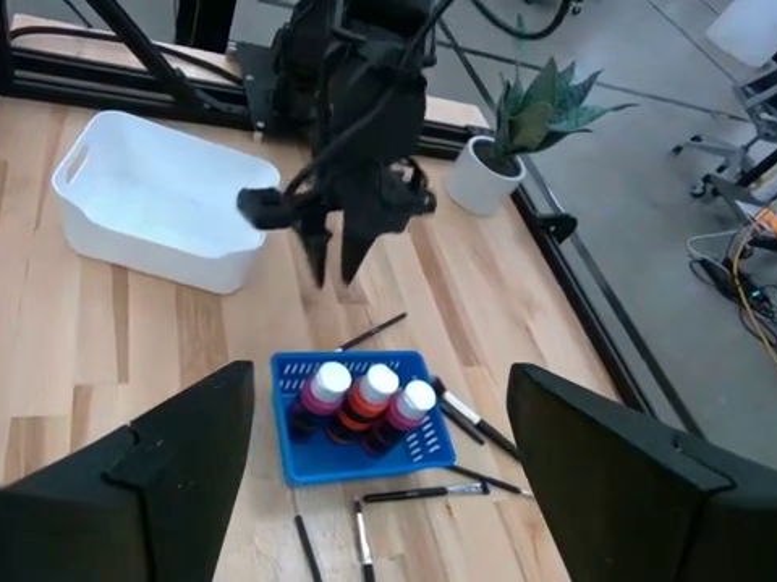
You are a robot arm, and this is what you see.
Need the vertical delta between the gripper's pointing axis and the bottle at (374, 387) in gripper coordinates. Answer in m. 0.163 m down.
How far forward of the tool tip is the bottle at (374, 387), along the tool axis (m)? 0.274 m.
